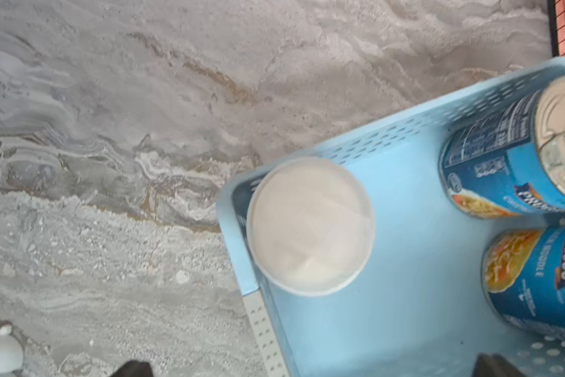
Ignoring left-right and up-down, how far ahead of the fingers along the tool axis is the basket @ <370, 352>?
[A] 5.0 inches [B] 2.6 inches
A
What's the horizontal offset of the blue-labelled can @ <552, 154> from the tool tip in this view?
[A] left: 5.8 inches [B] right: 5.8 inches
B
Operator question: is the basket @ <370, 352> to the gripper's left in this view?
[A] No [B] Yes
A
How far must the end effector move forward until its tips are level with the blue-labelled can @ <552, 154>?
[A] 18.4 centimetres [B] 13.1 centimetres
B
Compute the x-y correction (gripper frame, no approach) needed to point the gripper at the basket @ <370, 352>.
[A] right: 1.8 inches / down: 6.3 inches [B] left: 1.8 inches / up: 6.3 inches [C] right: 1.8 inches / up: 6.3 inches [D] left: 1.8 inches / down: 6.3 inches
A
